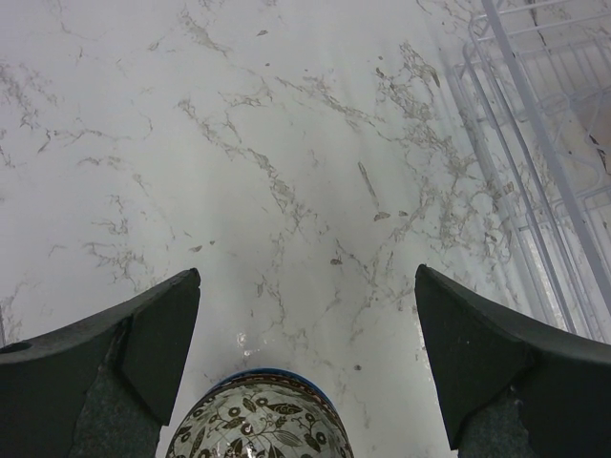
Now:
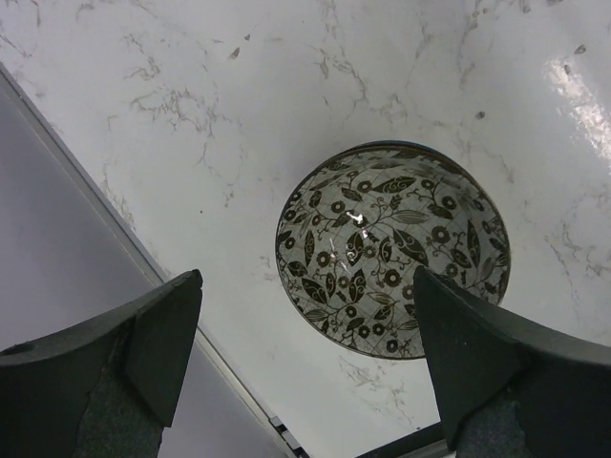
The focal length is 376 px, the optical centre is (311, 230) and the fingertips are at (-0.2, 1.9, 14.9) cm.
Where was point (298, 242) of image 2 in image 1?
[191, 437]
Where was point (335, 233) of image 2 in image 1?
[222, 434]
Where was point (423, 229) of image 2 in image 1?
[294, 452]
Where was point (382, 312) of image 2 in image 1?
out of view
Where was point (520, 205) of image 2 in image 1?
[369, 449]
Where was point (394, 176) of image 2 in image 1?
[287, 402]
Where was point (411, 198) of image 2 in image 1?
[294, 423]
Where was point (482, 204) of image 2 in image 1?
[345, 454]
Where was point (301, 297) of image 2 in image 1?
out of view
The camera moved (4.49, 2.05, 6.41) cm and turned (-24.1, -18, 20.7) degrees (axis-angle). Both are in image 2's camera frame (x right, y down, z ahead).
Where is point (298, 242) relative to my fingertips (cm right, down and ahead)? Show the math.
In image 1: (191, 437)
Lens distortion: small
Corrected for the turn = (191, 437) rotated by (24.1, 18, -20.7) degrees = (361, 265)
Shift in x = 361 - 298 = 63 px
Pixels from centre = 361 - 311 = 50 px
Depth = (focal length · move right - pixels from centre · move ahead) / shift = (376 · 4.49 - 50 · 6.41) / 63 = (1688.24 - 320.5) / 63 = 1367.74 / 63 = 21.7 cm
Right of the camera = (x - centre x) · depth / focal length = (298 - 311) · 21.7 / 376 = -0.8 cm
Down from the camera = (y - centre y) · depth / focal length = (242 - 230) · 21.7 / 376 = 0.7 cm
From the fingertips = (right, down, depth) - fingertips = (-0.8, 0.7, 21.7) - (-0.2, 1.9, 14.9) = (-0.6, -1.2, 6.8) cm
Is that point where the fingertips would close? no
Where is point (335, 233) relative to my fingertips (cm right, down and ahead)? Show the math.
In image 1: (222, 434)
Lens distortion: small
Corrected for the turn = (222, 434) rotated by (24.1, 18, -20.7) degrees = (386, 256)
Shift in x = 386 - 335 = 51 px
Pixels from centre = 386 - 311 = 75 px
Depth = (focal length · move right - pixels from centre · move ahead) / shift = (376 · 4.49 - 75 · 6.41) / 51 = (1688.24 - 480.75) / 51 = 1207.49 / 51 = 23.7 cm
Right of the camera = (x - centre x) · depth / focal length = (335 - 311) · 23.7 / 376 = 1.5 cm
Down from the camera = (y - centre y) · depth / focal length = (233 - 230) · 23.7 / 376 = 0.2 cm
From the fingertips = (right, down, depth) - fingertips = (1.5, 0.2, 23.7) - (-0.2, 1.9, 14.9) = (1.7, -1.7, 8.8) cm
Is that point where the fingertips would close? no
